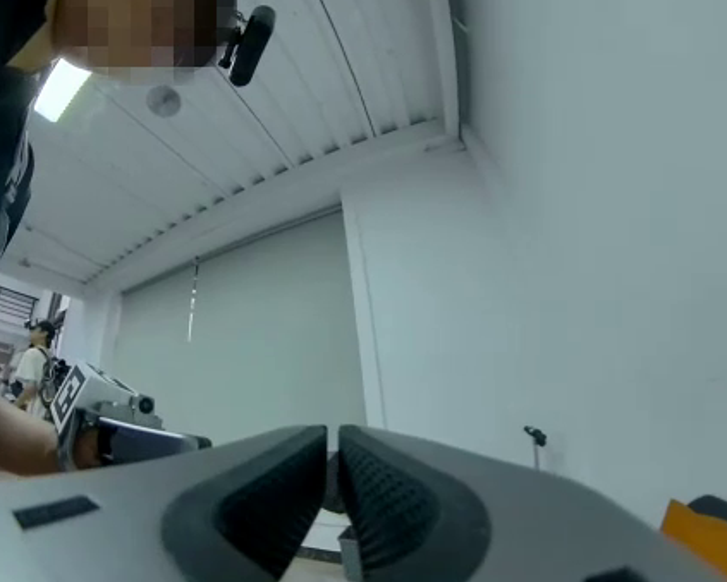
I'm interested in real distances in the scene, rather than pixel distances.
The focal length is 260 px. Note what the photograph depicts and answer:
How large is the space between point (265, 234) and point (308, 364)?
127.5cm

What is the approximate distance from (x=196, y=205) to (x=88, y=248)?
1850mm

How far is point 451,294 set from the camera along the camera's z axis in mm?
1474

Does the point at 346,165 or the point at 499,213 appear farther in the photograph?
the point at 346,165

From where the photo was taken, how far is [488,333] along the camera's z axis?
134.6cm

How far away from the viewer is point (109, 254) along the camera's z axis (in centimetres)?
244.6

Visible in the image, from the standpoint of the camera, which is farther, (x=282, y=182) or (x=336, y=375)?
(x=282, y=182)

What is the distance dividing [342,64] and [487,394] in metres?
2.080

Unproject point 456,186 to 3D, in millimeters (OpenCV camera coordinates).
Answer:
(642, -711, 1694)

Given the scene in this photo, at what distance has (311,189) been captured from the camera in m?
1.991

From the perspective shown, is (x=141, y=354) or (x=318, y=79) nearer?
(x=318, y=79)

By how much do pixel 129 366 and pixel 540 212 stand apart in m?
4.070

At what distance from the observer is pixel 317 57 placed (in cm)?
125.8

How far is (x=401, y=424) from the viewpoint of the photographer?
1.307 metres

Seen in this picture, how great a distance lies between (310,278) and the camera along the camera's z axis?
78.13 inches

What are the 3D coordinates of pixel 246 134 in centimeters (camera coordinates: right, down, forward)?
(-84.0, -118.4, 165.0)

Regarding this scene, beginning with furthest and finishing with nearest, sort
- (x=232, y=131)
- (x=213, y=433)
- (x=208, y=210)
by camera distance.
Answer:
(x=208, y=210), (x=213, y=433), (x=232, y=131)

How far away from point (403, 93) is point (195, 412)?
307.2cm

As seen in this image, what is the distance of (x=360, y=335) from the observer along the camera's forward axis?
153.5cm

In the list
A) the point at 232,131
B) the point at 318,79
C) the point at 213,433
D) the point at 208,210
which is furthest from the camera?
the point at 208,210

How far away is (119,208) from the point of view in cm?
187.5

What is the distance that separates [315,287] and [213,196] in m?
1.371

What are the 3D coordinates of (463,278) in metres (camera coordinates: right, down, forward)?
(0.577, -0.070, 1.482)
